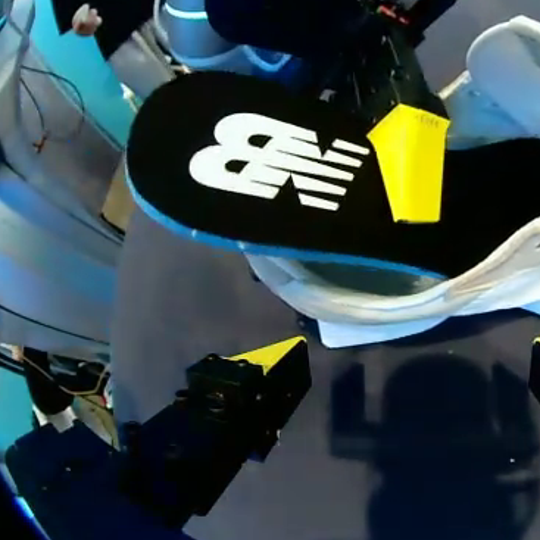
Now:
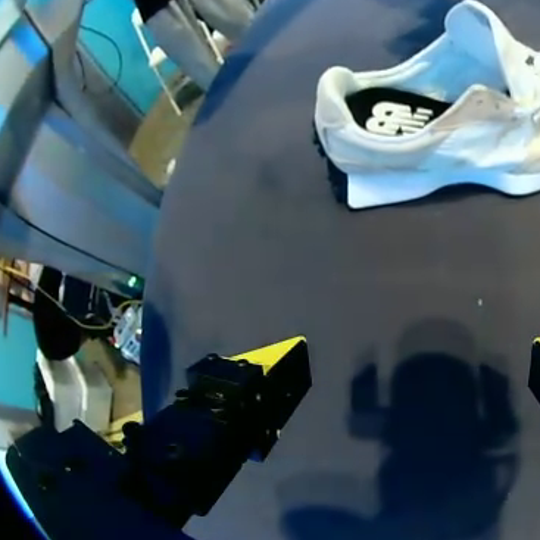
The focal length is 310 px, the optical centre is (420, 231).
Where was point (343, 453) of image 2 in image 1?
out of view
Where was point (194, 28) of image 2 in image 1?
[159, 59]
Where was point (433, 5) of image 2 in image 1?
hidden
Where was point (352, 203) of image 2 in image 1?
[332, 348]
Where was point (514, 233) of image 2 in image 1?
out of view
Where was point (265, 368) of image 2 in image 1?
on the gripper
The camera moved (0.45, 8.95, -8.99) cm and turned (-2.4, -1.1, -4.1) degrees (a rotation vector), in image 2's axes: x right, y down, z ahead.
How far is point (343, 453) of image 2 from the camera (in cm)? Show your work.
Match in image 1: out of view, so can't triangulate
Estimated depth ≈ 20.9 cm
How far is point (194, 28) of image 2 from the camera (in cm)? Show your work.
Match in image 1: (159, 59)
Lens distortion: too large to triangulate
Estimated depth ≈ 68.8 cm
